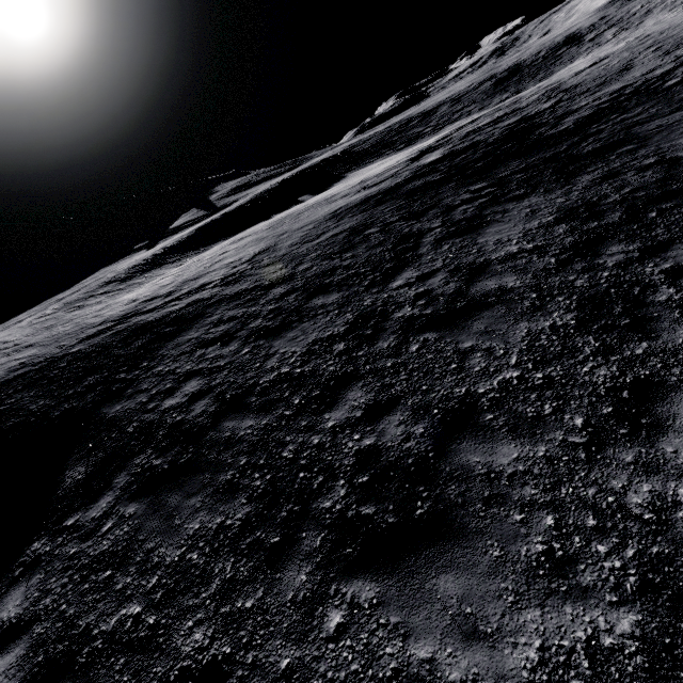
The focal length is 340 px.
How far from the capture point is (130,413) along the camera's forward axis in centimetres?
768

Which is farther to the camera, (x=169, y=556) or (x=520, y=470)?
(x=169, y=556)

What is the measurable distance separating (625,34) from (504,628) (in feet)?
148

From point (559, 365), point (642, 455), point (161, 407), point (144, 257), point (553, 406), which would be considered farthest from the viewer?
point (144, 257)

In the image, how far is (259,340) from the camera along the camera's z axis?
838cm

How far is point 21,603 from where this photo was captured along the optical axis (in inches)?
194

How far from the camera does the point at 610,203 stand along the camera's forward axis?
26.0 feet

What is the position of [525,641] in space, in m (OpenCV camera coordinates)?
(1.53, 2.50, 2.84)

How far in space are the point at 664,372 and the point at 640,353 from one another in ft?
1.30

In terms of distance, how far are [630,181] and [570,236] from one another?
2836 mm

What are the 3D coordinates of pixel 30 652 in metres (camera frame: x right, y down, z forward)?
(-3.89, 3.89, 4.27)

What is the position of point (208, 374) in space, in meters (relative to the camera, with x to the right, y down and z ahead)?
(-3.09, 0.76, 7.93)

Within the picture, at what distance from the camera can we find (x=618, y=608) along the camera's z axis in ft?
9.20

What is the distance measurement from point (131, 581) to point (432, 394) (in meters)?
4.85

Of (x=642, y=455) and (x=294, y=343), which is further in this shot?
(x=294, y=343)

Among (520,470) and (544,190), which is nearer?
(520,470)

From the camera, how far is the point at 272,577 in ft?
12.9

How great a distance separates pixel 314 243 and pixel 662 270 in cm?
1003

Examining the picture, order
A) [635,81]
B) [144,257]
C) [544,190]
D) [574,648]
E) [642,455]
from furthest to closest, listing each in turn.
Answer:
[144,257]
[635,81]
[544,190]
[642,455]
[574,648]

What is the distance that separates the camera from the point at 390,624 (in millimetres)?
3240

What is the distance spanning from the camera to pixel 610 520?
10.7 ft

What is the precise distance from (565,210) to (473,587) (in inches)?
342

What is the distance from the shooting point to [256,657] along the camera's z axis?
11.2 ft
